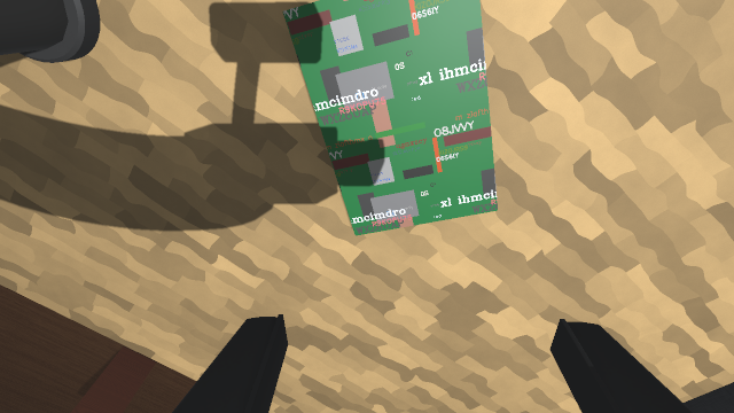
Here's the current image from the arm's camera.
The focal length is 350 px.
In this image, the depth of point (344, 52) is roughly 27.7 centimeters.
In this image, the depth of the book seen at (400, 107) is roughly 29.6 centimeters.
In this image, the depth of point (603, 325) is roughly 43.1 centimeters.
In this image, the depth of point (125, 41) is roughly 30.2 centimeters.
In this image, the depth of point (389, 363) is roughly 49.1 centimeters.
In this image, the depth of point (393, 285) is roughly 41.9 centimeters.
